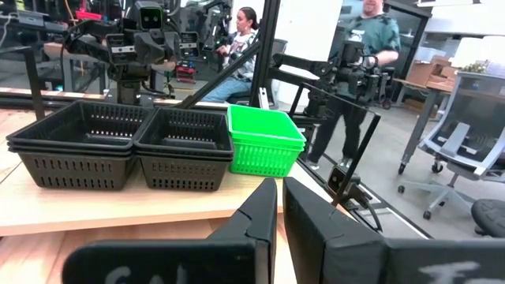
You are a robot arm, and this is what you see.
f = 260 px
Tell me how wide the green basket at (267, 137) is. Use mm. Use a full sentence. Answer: In reality, the green basket at (267, 137) is 105 millimetres wide.
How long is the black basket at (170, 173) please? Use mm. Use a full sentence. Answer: The length of the black basket at (170, 173) is about 100 millimetres.
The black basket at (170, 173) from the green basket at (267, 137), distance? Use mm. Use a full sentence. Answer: The green basket at (267, 137) lies at a distance from the black basket at (170, 173) of about 137 millimetres.
